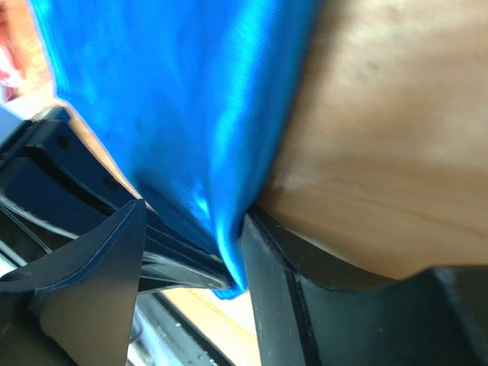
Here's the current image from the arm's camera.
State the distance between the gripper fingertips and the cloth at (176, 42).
Approx. 6.6 centimetres
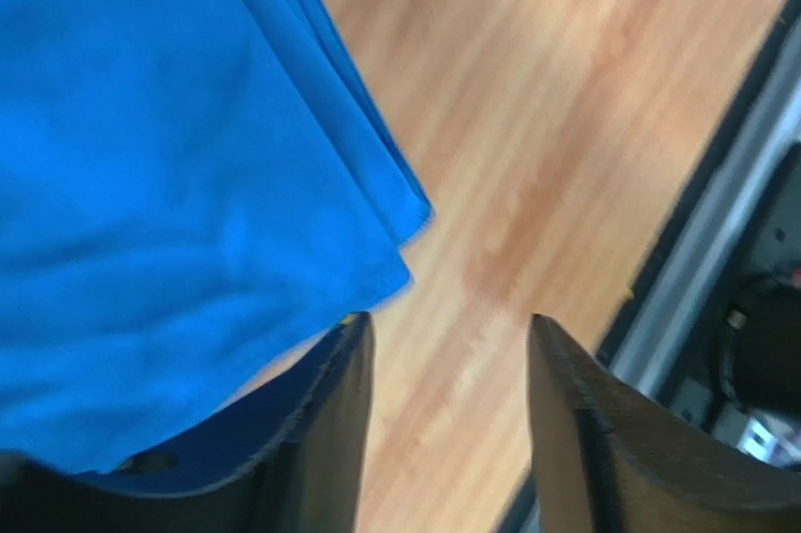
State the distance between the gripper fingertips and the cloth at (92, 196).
Approx. 9.9 centimetres
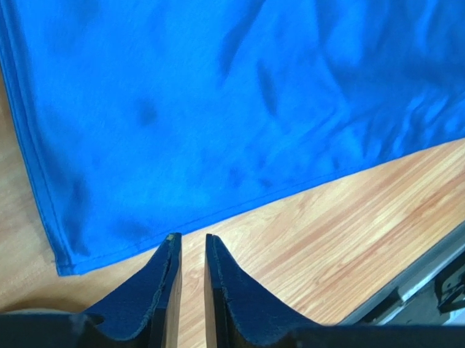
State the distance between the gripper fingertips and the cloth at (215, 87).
Approx. 8.9 centimetres
